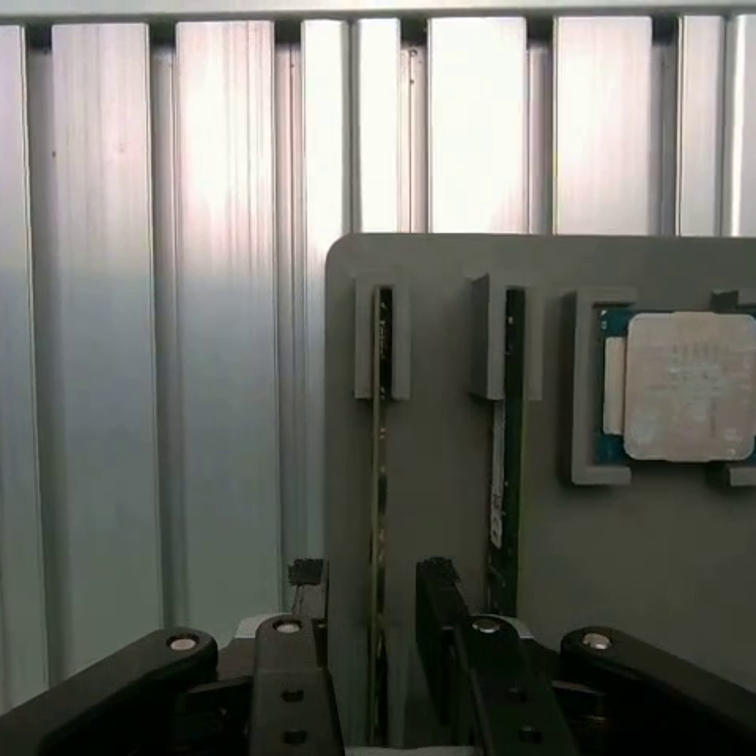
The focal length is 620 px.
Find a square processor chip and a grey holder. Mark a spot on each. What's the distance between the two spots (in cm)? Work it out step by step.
Square processor chip: pixel (689, 386), depth ≈ 17.8 cm
Grey holder: pixel (657, 575), depth ≈ 19.4 cm
Offset across the image ≈ 6.0 cm
Depth offset = 19.4 - 17.8 = 1.6 cm
Total distance = √(offset across the image² + depth offset²) = √(6.0² + 1.6²) = 6.2 cm
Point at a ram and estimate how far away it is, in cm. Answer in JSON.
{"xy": [381, 410], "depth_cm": 17.6}
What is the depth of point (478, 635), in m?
0.103
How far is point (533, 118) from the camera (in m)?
0.198
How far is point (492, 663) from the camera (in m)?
0.093
